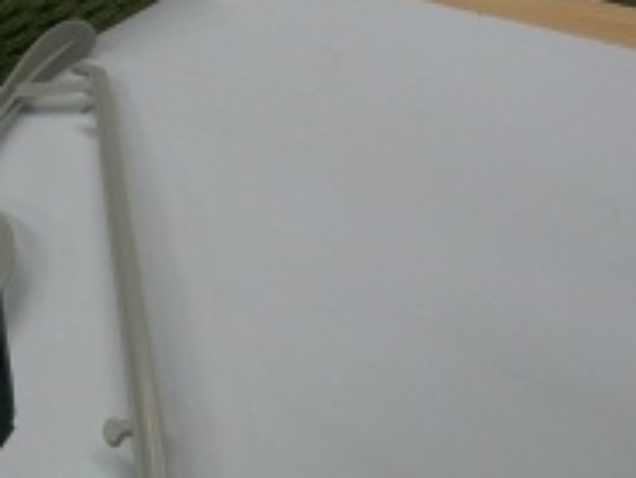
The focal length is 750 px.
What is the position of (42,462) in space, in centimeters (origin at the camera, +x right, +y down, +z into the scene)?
(-9.9, 8.1, 26.5)

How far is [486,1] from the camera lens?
547 millimetres

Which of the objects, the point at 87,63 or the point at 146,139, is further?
the point at 87,63

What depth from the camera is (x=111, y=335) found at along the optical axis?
0.309 metres

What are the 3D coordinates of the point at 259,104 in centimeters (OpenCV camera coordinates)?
(-3.4, -7.8, 43.4)

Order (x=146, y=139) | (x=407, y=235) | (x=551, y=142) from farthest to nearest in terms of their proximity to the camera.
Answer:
(x=146, y=139) > (x=551, y=142) > (x=407, y=235)

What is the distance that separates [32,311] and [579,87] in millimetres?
312

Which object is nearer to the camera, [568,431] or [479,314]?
[568,431]

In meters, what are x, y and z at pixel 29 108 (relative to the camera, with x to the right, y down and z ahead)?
(-0.178, -0.080, 0.451)

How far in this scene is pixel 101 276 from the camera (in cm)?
33.5

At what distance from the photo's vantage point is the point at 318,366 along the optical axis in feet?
0.951

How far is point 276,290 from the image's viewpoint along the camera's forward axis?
32.2 centimetres

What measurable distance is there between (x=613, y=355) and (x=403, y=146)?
0.516 ft

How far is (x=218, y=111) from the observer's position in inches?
16.96

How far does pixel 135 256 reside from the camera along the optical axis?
32.2cm

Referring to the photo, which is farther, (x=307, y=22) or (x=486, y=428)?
(x=307, y=22)

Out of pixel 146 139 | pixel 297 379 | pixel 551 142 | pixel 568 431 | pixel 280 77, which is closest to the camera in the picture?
pixel 568 431

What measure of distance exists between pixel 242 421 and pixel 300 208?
0.122 meters

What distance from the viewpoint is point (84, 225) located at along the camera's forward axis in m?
0.364

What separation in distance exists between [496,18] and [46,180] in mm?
301

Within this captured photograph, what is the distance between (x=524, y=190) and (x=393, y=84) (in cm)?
11.8

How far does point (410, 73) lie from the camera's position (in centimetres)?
44.8

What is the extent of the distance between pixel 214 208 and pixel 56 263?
79mm
